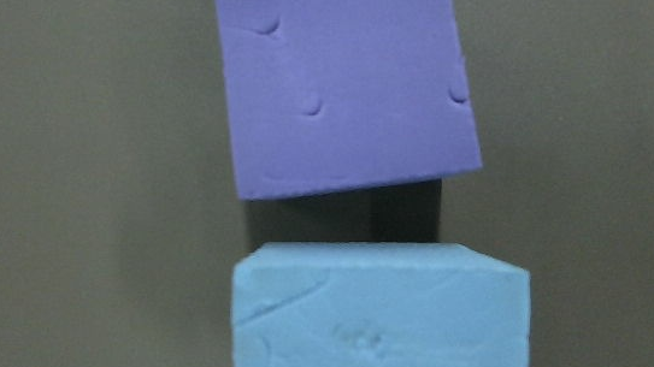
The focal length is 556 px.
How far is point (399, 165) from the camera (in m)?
0.138
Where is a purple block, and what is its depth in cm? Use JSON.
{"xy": [344, 86], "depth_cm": 14.1}
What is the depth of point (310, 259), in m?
0.134
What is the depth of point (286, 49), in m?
0.143
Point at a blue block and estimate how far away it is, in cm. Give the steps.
Position in the image: (379, 327)
Edges: (232, 333), (529, 333)
Span in pixels = 529 - 232 = 297 px
Physical span ≈ 6.4 cm
Distance from the camera = focal length · physical span / span in pixels = 556 · 6.4 / 297 = 12.0 cm
